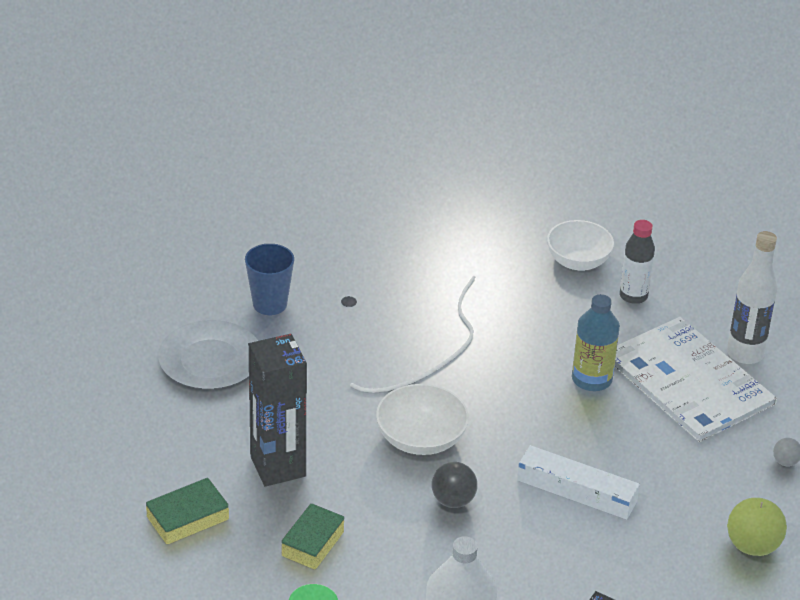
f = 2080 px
Question: what is distance of the plate at 207,354 to the camera
Answer in feet. Reply in plain English.
Answer: The plate at 207,354 lies at roughly 10.7 ft from the camera.

Question: Give the depth of the bottle at 754,304 relative to the camera. Answer in feet. Reply in plain English.
Answer: From the lens, the bottle at 754,304 is about 10.5 ft away.

Question: Is the spot at pixel 421,65 further away from the camera than the ball at 454,484? (Y/N)
Answer: Y

Question: How far is the sponge at 312,536 from me, looking through this camera? Answer in feet. Reply in plain English.
Answer: The estimated depth of the sponge at 312,536 from the camera is 9.6 ft.

Question: For this image, determine the depth of the spot at pixel 287,572. Answer in feet. Reply in plain English.
Answer: Measured from the camera, the spot at pixel 287,572 is 9.6 ft away.

Question: The spot at pixel 173,96 is how far from the camera? Answer in feet. Reply in plain English.
Answer: The spot at pixel 173,96 appears at a camera distance of 12.5 ft.

Question: Distance of the spot at pixel 707,380 from the lens? Answer in feet. Reply in plain English.
Answer: The spot at pixel 707,380 is at a depth of 10.6 ft.

